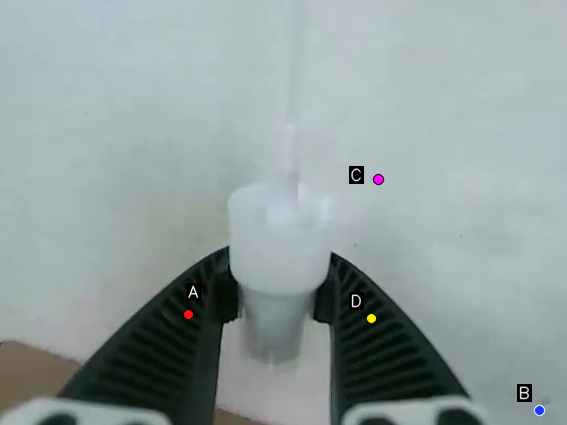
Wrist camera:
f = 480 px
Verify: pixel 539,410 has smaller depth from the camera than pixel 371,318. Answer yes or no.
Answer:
No.
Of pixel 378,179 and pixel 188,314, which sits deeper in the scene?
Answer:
Pixel 378,179.
